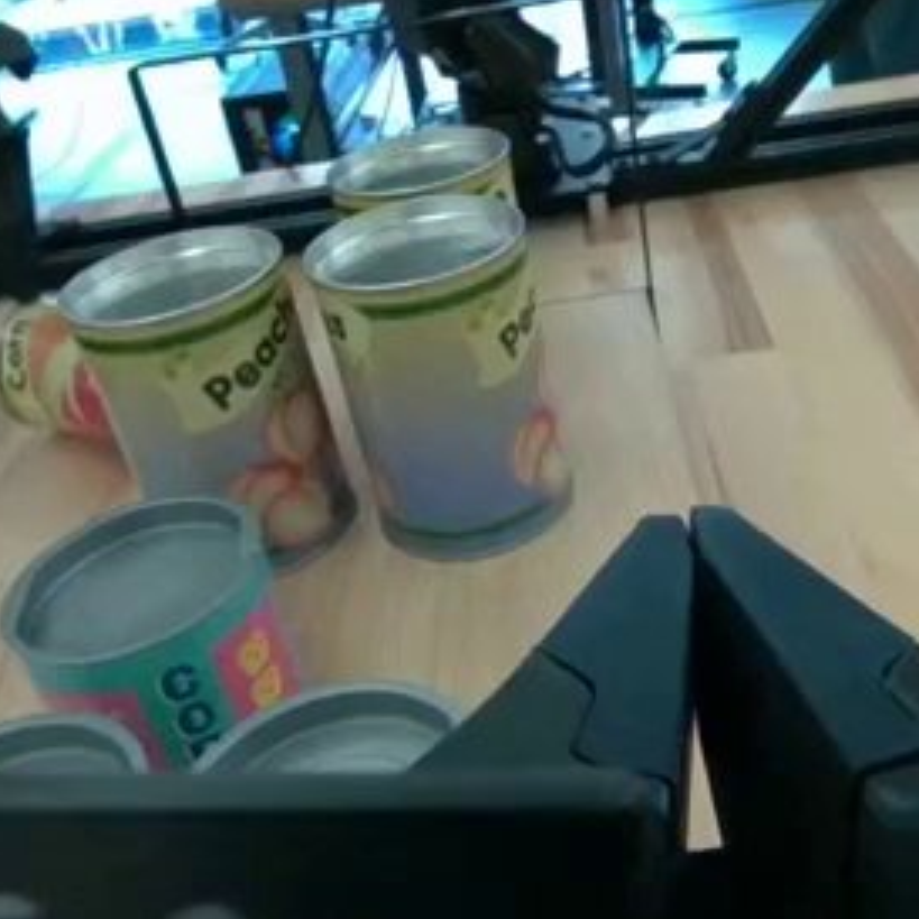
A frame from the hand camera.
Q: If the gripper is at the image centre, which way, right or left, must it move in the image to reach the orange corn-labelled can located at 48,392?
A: left
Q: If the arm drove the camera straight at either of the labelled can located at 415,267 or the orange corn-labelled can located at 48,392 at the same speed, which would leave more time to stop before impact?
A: the orange corn-labelled can
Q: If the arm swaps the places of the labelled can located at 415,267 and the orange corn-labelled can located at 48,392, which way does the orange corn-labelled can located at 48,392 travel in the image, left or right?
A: right
